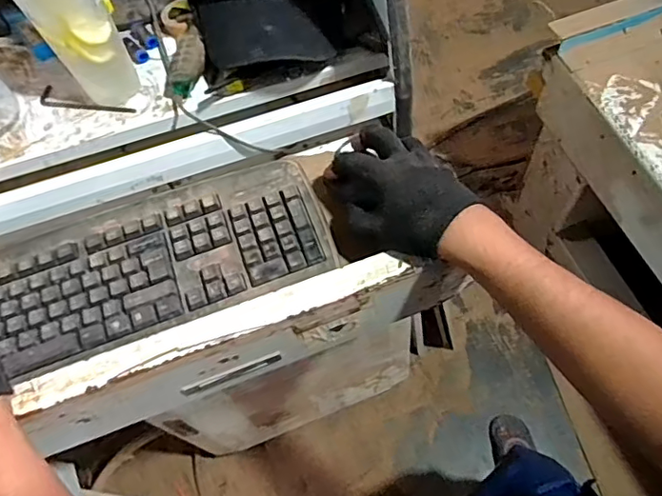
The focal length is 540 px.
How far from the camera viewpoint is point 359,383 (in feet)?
4.60

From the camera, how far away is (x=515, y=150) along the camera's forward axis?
191.1 centimetres

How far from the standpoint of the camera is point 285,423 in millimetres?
1417

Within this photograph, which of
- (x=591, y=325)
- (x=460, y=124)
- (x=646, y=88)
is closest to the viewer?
(x=591, y=325)

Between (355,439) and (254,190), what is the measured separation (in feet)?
3.71

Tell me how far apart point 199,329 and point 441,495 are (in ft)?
3.68

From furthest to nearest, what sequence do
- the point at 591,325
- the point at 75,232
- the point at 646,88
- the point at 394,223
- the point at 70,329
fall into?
the point at 646,88, the point at 75,232, the point at 70,329, the point at 394,223, the point at 591,325

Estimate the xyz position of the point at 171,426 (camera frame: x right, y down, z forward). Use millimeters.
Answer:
(-315, 359, 1148)

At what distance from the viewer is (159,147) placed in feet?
2.03

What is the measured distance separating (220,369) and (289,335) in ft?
0.24

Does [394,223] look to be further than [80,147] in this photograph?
No

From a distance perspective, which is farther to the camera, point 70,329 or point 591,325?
point 70,329

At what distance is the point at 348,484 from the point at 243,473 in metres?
0.28

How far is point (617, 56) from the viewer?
116.5 centimetres

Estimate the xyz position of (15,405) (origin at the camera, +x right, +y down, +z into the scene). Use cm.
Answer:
(-25.4, 12.8, 47.8)

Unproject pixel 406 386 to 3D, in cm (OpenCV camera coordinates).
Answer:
(22.5, 40.7, 158.2)

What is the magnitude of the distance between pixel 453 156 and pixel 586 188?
0.73 meters

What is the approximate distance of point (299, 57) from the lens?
0.56m

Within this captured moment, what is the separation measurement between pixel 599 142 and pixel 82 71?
1007 millimetres

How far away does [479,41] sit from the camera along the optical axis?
2.18 meters

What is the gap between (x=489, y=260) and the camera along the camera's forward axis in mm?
445

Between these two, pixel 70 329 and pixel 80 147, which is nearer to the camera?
pixel 70 329

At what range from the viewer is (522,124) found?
77.19 inches
